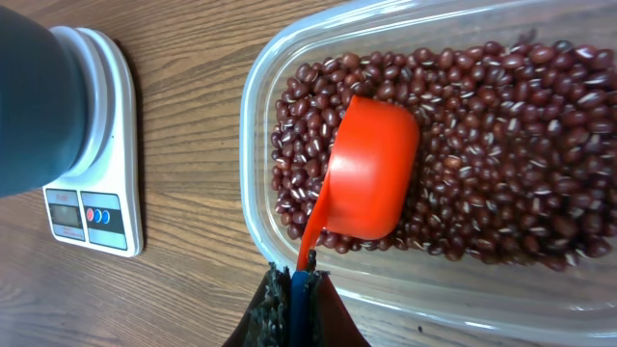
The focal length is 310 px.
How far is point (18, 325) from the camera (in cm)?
44.9
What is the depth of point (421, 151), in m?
0.14
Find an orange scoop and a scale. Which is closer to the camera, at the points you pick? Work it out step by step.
Orange scoop: pixel (359, 206), depth ~ 12.1 cm
Scale: pixel (93, 196), depth ~ 30.4 cm
Depths: 12.1 < 30.4
Closer: orange scoop
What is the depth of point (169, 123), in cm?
27.9
